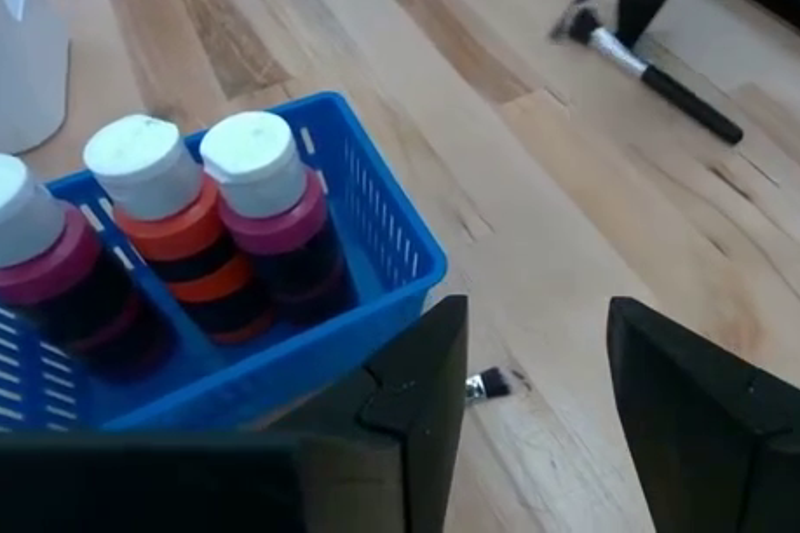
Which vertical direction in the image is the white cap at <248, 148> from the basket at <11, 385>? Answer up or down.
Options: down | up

up

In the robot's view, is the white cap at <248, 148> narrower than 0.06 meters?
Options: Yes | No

Yes

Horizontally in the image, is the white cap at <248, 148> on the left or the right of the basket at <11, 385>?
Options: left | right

right

